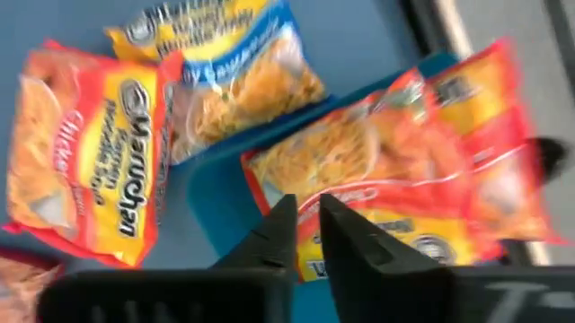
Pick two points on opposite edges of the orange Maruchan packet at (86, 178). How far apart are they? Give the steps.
Real size ≈ 13.1 cm
Edge pixels: (76, 255), (102, 58)
Size in pixels = √((102 − 76)² + (255 − 58)²) = 199 px
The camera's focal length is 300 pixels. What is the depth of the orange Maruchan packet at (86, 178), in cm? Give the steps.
Distance from the camera = focal length × real size / size in pixels = 300 × 13.1 / 199 = 19.7 cm
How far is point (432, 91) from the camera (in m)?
0.163
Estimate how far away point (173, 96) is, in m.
0.184
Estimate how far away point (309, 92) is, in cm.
20.2
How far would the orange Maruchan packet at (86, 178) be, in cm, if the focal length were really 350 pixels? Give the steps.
Distance from the camera = focal length × real size / size in pixels = 350 × 13.1 / 199 = 23.0 cm
